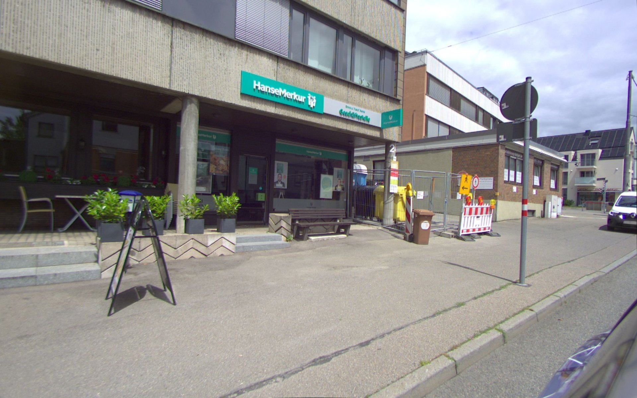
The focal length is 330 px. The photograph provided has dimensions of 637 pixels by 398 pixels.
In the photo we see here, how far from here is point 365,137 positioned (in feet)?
36.5

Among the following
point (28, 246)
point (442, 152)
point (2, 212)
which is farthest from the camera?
point (442, 152)

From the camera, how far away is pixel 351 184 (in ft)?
41.1

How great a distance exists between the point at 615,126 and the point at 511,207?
55.5 meters

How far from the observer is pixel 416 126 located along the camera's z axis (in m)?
24.1

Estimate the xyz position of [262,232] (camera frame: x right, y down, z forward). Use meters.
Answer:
(-1.29, 0.89, 8.28)

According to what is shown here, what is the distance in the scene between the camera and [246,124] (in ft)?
32.4

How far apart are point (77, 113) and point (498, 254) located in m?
10.2

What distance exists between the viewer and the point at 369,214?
13.0 metres

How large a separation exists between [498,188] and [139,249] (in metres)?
16.8

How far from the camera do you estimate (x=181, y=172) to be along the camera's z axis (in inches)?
276

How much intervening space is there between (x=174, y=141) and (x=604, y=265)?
13871mm

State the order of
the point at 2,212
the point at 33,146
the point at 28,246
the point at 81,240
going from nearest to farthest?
the point at 28,246, the point at 81,240, the point at 2,212, the point at 33,146

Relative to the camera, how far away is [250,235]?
752 cm

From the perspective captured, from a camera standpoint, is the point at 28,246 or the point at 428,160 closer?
the point at 28,246

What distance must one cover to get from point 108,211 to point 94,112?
4.31 metres

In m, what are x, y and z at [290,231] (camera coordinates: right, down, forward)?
(-0.62, 0.90, 8.65)

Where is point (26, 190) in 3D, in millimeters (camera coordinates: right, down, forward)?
(-5945, -91, 6792)

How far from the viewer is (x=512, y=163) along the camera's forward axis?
58.9 feet

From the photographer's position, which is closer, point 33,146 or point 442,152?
point 33,146

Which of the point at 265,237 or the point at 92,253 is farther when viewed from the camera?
the point at 265,237

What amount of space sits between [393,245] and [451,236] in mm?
3094

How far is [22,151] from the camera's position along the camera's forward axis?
10666 millimetres
